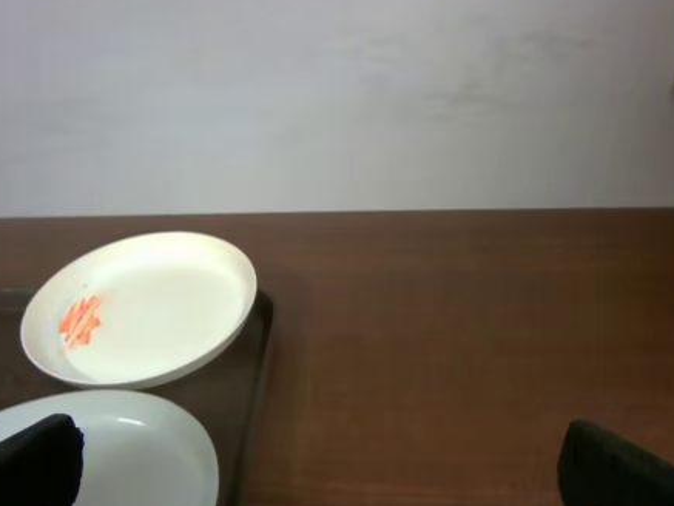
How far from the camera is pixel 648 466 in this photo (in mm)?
74

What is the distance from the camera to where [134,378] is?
1.171 ft

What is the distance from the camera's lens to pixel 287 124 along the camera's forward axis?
583mm

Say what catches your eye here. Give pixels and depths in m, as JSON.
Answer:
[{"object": "blue-grey plate", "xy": [122, 469], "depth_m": 0.289}]

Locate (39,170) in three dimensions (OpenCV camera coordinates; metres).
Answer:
(-0.376, -0.104, 0.616)

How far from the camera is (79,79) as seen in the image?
56.4 cm

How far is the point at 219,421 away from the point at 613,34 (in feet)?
1.749

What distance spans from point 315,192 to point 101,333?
0.310 metres

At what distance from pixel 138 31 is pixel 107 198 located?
0.210m

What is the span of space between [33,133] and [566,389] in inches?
24.80

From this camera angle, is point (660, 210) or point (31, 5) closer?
point (31, 5)

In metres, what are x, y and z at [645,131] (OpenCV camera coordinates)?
(0.345, -0.136, 0.571)

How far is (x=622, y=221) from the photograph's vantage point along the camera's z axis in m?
0.582

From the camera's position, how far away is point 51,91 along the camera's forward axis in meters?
0.571

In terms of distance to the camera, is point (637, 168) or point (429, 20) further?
point (637, 168)

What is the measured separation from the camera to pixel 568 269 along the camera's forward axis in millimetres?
491

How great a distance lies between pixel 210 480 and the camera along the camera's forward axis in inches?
10.71

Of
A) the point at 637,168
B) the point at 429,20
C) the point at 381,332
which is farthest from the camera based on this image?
the point at 637,168
